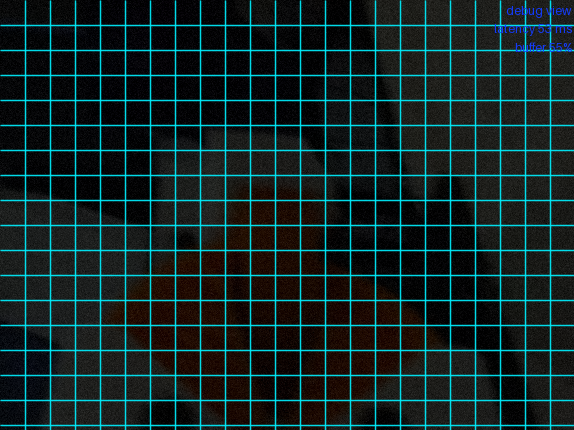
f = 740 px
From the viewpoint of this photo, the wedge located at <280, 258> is 17.5 centimeters away.
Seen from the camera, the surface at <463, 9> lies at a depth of 50.9 centimeters.
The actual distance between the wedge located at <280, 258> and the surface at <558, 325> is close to 23.6 centimeters.
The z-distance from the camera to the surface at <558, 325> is 36.5 centimeters.
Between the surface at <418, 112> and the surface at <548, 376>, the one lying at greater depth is the surface at <418, 112>.
